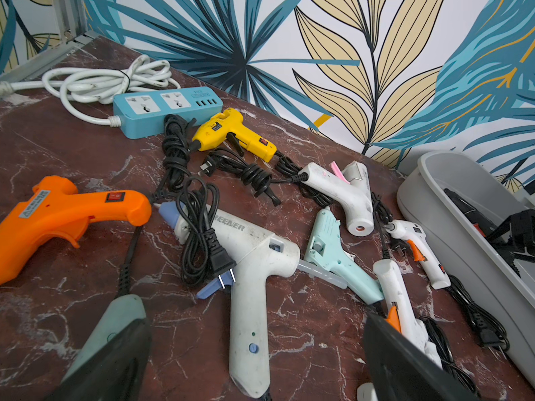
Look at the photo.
Would a camera move just long enough to touch the large white glue gun @ (x=347, y=188) be too short to touch the big off-white glue gun @ (x=265, y=254)?
Answer: No
Tap the big off-white glue gun @ (x=265, y=254) on its left side, camera view. Does the big off-white glue gun @ (x=265, y=254) end up closer or farther, relative to the large white glue gun @ (x=347, y=188)?
Answer: Closer
If someone said the orange gun @ (x=58, y=213) is to the right of the large white glue gun @ (x=347, y=188) in this photo, would they be right?
Answer: No
When the orange gun @ (x=58, y=213) is pulled away from the big off-white glue gun @ (x=265, y=254), which side of the orange gun @ (x=58, y=213) goes first, left or right?
Answer: Left
Cropping in from just one edge, from which edge, top or bottom, would the large white glue gun @ (x=347, y=188) survive longer than the big off-white glue gun @ (x=265, y=254)?
Answer: Bottom
